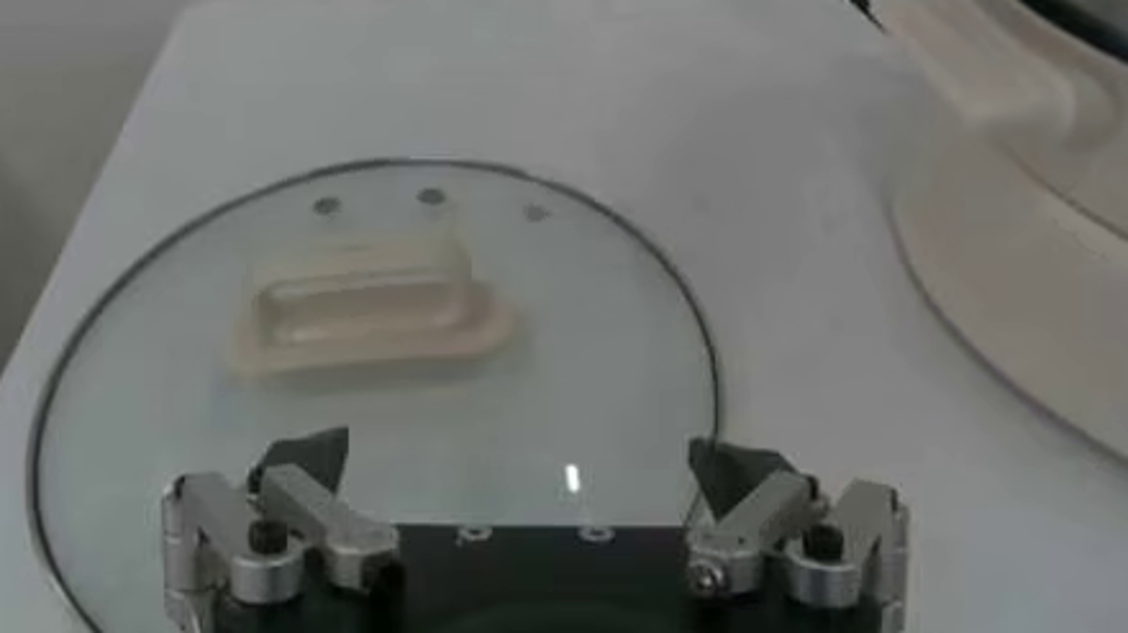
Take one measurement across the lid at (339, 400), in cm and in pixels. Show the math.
Actual span ≈ 28.5 cm
Endpoints: (29, 506), (682, 283)
Apparent span = √((682 − 29)² + (506 − 283)²) = 690 px
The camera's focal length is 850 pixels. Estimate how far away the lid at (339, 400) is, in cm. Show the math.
Distance = focal length × actual span ÷ apparent span = 850 × 28.5 ÷ 690 = 35.1 cm
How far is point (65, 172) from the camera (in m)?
0.719
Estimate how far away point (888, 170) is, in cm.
44.3
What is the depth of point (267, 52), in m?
0.569
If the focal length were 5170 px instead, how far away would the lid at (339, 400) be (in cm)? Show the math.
Distance = focal length × actual span ÷ apparent span = 5170 × 28.5 ÷ 690 = 213.5 cm
